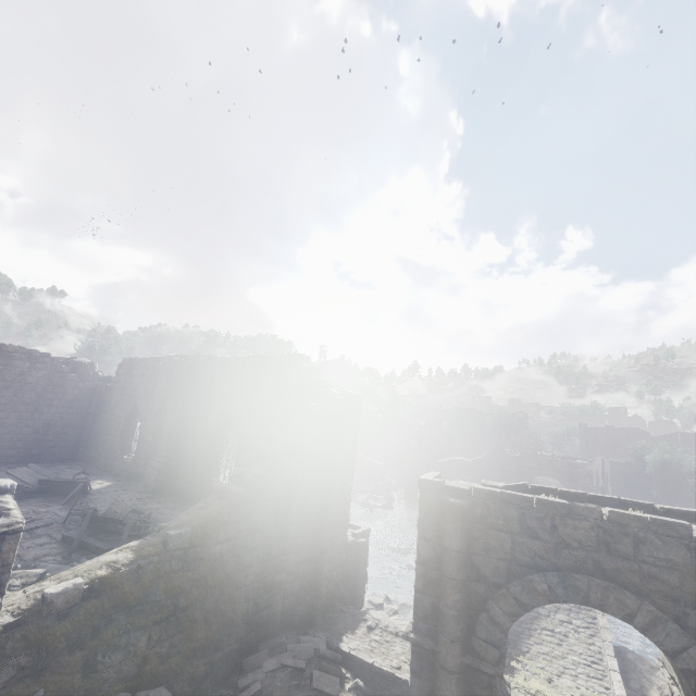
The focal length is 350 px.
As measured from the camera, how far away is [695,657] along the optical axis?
21.3 ft

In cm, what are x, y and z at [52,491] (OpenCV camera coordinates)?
(-1263, 612, 1489)

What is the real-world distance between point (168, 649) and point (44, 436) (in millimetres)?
20089

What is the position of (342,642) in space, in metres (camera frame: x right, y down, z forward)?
(-0.18, 8.66, 10.25)

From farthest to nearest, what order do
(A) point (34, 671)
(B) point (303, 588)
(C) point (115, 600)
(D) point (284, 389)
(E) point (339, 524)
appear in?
(D) point (284, 389), (E) point (339, 524), (B) point (303, 588), (C) point (115, 600), (A) point (34, 671)

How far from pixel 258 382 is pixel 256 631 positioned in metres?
8.72

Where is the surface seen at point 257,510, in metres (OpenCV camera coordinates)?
(-2.52, 4.50, 9.64)

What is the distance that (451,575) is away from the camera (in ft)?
27.7

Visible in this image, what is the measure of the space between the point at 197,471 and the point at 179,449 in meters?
1.91

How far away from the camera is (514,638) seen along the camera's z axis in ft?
49.5

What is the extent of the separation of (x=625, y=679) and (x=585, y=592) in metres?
11.4

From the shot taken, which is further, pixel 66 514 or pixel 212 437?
pixel 212 437

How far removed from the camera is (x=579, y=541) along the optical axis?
771cm

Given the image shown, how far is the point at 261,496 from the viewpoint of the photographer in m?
9.79

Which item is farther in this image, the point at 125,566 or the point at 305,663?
the point at 305,663

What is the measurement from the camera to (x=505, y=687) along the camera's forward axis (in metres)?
9.52

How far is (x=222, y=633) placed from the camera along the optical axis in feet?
27.9

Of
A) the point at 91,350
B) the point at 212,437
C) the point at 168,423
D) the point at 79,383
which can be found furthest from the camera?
the point at 91,350

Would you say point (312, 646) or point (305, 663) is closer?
point (305, 663)

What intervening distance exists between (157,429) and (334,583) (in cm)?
1256

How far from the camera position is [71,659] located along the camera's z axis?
592 centimetres

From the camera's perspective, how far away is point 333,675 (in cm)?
884

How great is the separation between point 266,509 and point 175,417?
10062 millimetres
